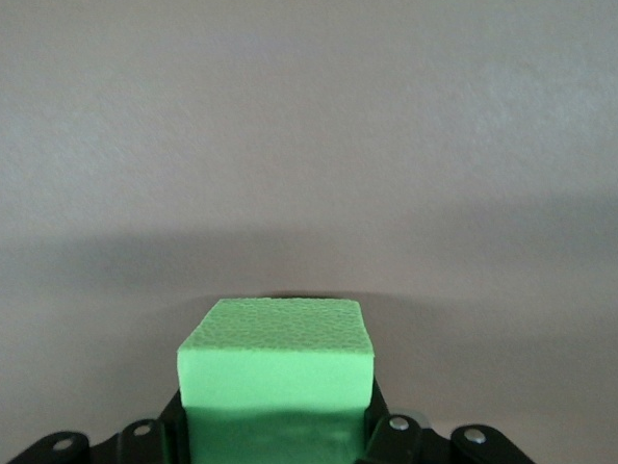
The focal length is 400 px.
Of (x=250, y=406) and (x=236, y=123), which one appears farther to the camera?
(x=236, y=123)

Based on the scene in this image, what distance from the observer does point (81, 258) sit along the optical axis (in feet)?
0.680

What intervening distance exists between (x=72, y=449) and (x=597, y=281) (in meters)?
0.216

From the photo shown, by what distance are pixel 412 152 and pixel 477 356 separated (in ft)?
0.342

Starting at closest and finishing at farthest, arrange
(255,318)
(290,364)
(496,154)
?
1. (290,364)
2. (255,318)
3. (496,154)

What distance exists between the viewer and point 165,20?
0.191 meters

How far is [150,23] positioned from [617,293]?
25.5 cm

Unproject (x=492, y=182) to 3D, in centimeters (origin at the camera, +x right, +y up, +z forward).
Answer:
(8.5, 2.3, 18.6)

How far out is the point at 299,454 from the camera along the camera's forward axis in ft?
0.409

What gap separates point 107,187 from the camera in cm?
20.2

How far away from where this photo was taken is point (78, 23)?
195 mm

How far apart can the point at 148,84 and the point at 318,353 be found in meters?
0.154

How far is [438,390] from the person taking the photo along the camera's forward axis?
0.655 feet

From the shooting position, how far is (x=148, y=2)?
19.1 centimetres

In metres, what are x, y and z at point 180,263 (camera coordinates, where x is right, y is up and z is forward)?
(-0.065, -0.016, 0.202)

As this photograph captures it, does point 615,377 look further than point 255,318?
Yes

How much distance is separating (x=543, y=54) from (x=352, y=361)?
0.523 ft

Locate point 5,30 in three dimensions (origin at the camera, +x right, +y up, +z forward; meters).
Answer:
(-0.150, 0.100, 0.199)

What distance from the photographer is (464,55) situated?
7.13 inches

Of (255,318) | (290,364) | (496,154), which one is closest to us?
(290,364)

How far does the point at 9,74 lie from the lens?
201 mm

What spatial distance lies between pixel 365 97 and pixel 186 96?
8.5 cm
